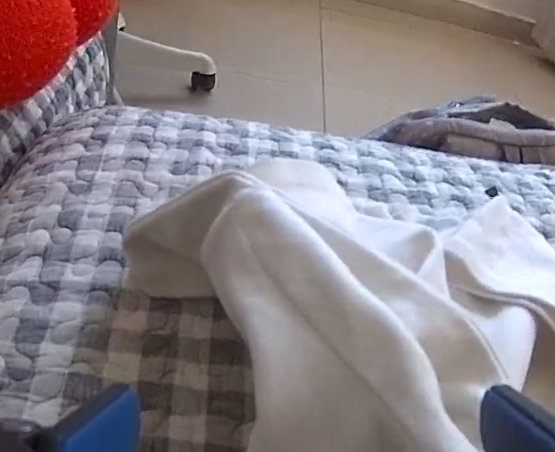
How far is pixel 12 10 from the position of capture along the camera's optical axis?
387 millimetres

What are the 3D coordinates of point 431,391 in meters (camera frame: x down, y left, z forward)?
(0.049, -0.046, 0.176)

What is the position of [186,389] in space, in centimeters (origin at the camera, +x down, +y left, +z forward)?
(7.8, 4.4, 28.8)

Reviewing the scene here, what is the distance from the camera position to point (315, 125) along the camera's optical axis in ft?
4.48

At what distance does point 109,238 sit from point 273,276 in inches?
7.17

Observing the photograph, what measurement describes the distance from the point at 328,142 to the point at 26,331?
28.8cm

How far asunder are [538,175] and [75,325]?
0.41 meters

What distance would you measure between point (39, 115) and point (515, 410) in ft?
1.68

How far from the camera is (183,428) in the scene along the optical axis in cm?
27.1

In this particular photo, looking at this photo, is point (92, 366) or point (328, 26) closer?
point (92, 366)

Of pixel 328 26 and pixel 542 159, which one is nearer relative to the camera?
pixel 542 159

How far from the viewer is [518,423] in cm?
11.2

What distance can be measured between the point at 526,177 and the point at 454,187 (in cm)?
8.9

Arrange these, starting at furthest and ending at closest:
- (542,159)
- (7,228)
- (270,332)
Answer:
(542,159) > (7,228) > (270,332)

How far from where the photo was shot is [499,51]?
6.628 feet

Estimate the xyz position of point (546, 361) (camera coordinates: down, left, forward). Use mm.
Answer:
(74, -148, 314)

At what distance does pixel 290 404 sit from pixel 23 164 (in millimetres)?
341

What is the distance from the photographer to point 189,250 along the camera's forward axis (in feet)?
0.99

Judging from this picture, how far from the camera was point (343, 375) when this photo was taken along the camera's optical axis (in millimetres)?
184

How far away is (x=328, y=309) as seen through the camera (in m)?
0.20

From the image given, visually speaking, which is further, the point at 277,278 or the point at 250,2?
the point at 250,2

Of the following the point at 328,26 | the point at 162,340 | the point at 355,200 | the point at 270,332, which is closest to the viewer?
the point at 270,332

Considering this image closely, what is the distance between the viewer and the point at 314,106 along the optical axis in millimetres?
1428
